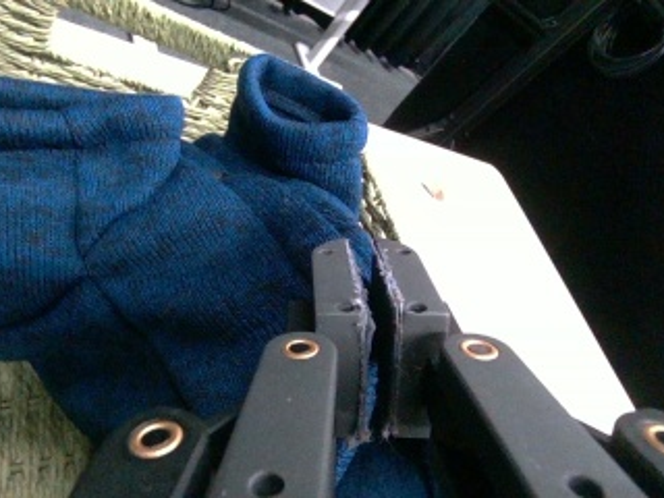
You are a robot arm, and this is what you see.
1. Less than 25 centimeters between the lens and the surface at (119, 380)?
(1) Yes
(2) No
1
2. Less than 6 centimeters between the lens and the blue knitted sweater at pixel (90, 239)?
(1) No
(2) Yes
1
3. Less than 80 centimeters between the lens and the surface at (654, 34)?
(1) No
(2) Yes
1
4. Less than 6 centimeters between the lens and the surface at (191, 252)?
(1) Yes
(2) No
2
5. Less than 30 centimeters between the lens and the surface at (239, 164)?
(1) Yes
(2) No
1
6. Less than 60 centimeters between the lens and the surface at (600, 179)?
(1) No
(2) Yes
1
